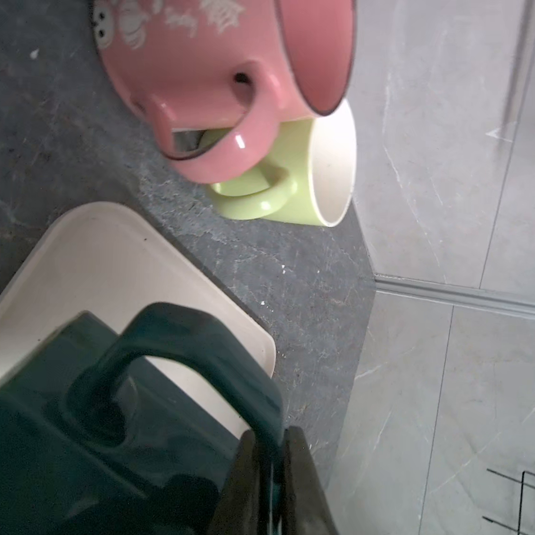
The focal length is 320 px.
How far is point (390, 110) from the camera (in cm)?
44.3
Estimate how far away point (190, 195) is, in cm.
24.6
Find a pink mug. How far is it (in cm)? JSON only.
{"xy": [247, 66], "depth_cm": 13.0}
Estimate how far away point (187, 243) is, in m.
0.251
